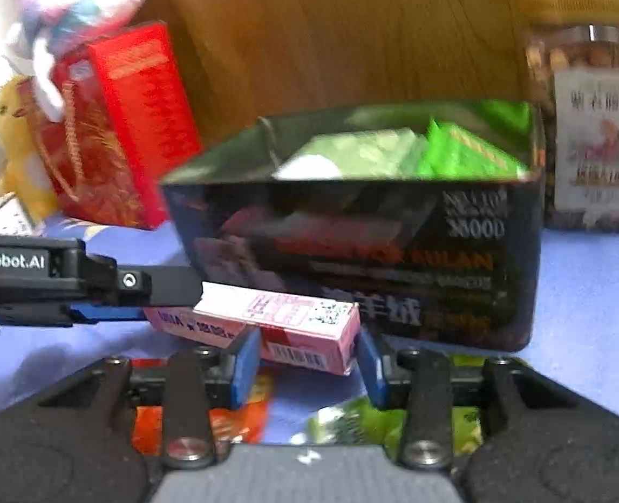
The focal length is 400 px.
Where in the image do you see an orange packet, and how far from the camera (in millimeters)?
(244, 420), 163 millimeters

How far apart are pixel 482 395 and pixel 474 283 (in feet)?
0.246

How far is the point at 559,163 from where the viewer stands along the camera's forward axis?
206mm

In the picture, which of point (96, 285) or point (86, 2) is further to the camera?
point (86, 2)

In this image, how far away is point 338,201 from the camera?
0.164 m

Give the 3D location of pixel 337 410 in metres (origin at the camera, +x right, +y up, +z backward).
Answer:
(0.012, -0.066, -0.159)

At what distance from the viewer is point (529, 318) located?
0.507ft

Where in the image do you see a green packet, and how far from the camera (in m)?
(360, 426), 0.148 m

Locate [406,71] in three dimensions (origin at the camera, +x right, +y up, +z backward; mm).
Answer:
(83, 154, -314)

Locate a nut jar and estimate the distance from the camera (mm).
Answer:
(592, 128), 184 mm

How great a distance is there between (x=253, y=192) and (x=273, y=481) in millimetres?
149

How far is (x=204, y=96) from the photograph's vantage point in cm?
42.1

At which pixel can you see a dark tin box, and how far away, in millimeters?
(371, 263), 173 millimeters

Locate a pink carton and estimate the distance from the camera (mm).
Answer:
(285,324), 142 mm

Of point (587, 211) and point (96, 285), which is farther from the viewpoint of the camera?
point (587, 211)

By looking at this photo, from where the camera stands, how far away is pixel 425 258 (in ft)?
0.519

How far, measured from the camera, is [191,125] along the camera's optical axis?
0.403 m

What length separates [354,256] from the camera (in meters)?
0.176

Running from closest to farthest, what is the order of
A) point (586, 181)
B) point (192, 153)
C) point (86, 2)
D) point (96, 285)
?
1. point (96, 285)
2. point (586, 181)
3. point (86, 2)
4. point (192, 153)

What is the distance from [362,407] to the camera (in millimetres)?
155

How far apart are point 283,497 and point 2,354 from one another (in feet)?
1.064

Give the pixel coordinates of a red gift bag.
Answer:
(117,128)

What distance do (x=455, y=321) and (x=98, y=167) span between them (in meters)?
0.363
